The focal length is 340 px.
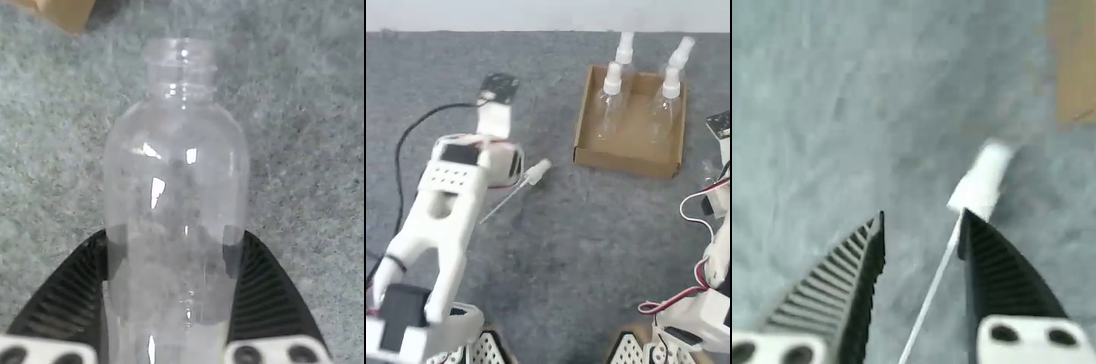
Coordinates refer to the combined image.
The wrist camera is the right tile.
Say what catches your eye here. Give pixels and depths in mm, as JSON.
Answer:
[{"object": "tube", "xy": [928, 304], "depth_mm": 197}]

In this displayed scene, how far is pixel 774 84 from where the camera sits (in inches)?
8.83

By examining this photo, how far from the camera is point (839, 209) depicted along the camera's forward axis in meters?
0.21

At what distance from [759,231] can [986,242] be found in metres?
0.15

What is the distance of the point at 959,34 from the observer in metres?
0.22

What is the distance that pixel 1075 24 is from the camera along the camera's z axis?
0.18 meters

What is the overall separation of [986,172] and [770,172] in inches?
5.19

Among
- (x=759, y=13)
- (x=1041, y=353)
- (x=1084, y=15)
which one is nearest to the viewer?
(x=1041, y=353)

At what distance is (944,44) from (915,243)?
0.13m

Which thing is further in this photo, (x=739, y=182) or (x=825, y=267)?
(x=739, y=182)

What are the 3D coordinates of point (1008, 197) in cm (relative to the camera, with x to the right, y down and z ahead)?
(5.5, 0.9, 19.7)

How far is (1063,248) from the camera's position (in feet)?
0.63

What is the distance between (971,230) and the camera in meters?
0.12

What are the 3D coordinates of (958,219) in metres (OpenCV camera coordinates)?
(0.026, 0.022, 0.199)

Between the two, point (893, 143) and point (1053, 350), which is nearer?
point (1053, 350)

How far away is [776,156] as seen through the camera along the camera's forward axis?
21.6cm

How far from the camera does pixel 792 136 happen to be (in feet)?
0.71

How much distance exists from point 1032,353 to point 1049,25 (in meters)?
0.20
